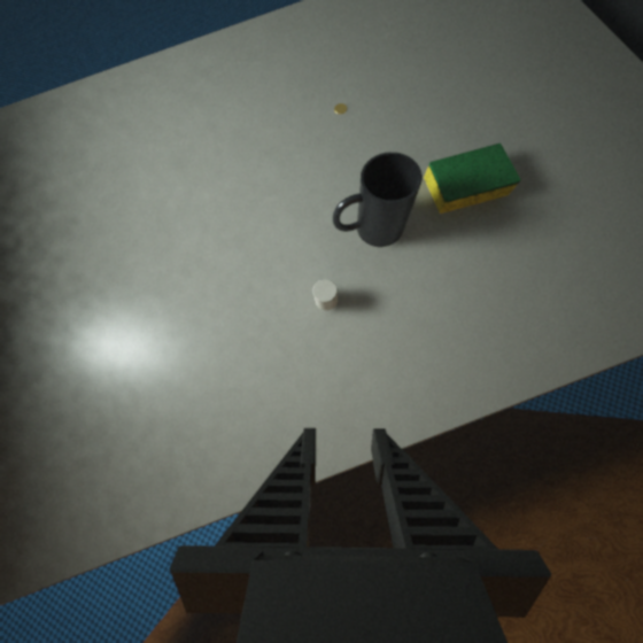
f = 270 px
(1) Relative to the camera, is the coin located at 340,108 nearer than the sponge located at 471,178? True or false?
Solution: false
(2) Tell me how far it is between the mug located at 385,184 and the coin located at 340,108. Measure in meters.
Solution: It's about 0.203 meters.
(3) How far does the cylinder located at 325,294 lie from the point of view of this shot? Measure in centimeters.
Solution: I'd say 33.5 centimeters.
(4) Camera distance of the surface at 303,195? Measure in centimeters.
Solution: 41.8 centimeters or so.
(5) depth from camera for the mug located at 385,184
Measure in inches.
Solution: I'd say 14.1 inches.
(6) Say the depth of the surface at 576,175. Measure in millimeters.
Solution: The surface at 576,175 sits about 391 millimeters away.
